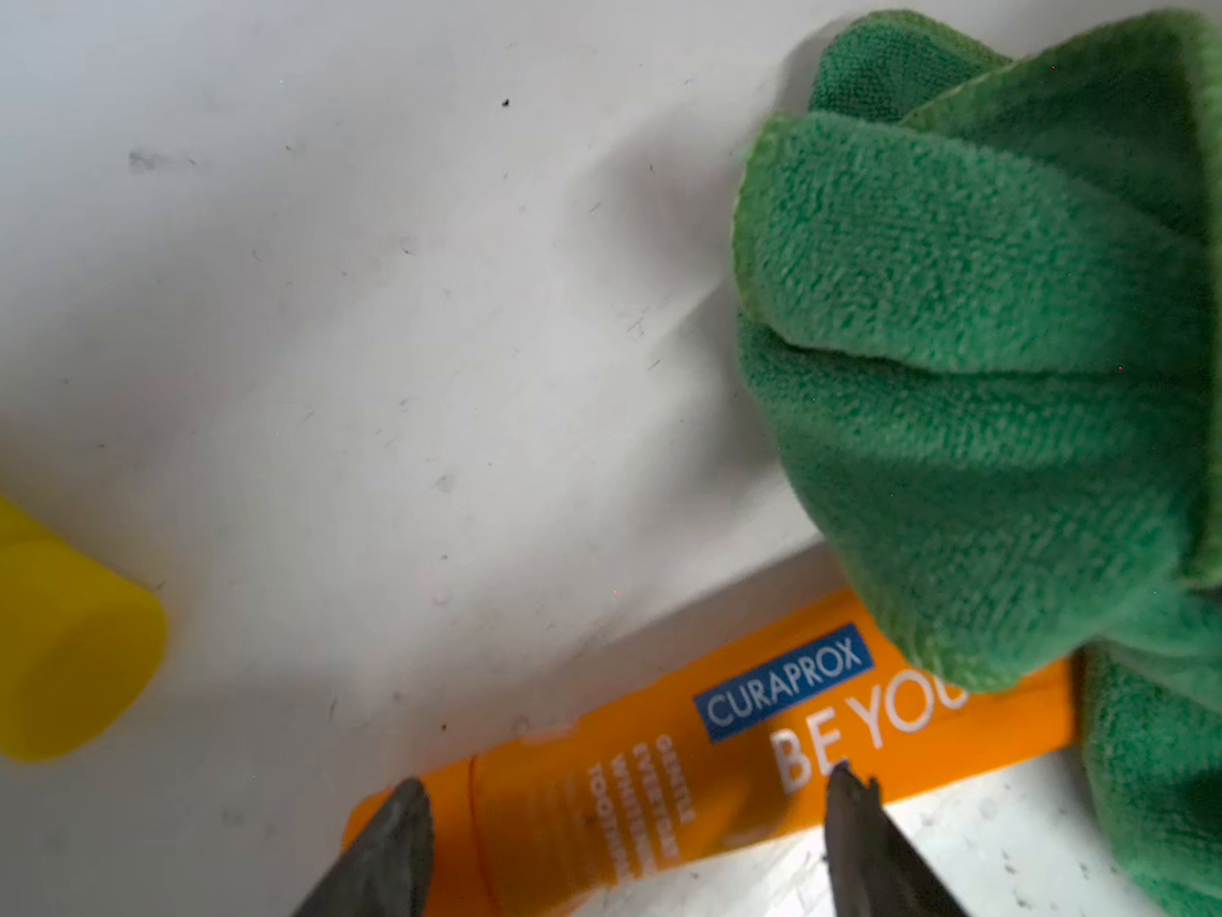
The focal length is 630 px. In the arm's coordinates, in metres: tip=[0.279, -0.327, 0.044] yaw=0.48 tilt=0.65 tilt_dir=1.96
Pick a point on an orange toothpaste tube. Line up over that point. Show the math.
Orange toothpaste tube: pixel (710, 766)
Where the gripper would land: (618, 774)
Offset right in the image ≈ 0.017 m
Offset up in the image ≈ 0.002 m
Image right, in the arm's axes = (cos(yaw), sin(yaw)) = (cos(0.48), sin(0.48)) = (0.887, 0.462)
Image up, in the arm's axes = (-sin(yaw), cos(yaw)) = (-0.462, 0.887)
Move = offset right · image right + offset up · image up = 0.017 · (0.887, 0.462) + 0.002 · (-0.462, 0.887) = (0.014, 0.010) m
Goal = tip + move = (0.279, -0.327) + (0.014, 0.010) = (0.293, -0.317) m
Length of the move = √(0.014² + 0.010²) = 0.017 m
Lined up before the move (within 0.02 m)? 0.017 < 0.02, so yes
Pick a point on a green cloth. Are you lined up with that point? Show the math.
Green cloth: pixel (992, 361)
Where the gripper would land: (618, 774)
Offset right in the image ≈ 0.044 m
Offset up in the image ≈ 0.056 m
Image right, in the arm's axes = (cos(yaw), sin(yaw)) = (cos(0.48), sin(0.48)) = (0.887, 0.462)
Image up, in the arm's axes = (-sin(yaw), cos(yaw)) = (-0.462, 0.887)
Move = offset right · image right + offset up · image up = 0.044 · (0.887, 0.462) + 0.056 · (-0.462, 0.887) = (0.013, 0.070) m
Goal = tip + move = (0.279, -0.327) + (0.013, 0.070) = (0.292, -0.257) m
Length of the move = √(0.013² + 0.070²) = 0.071 m
Lined up (within 0.02 m)? 0.071 ≥ 0.02, so no
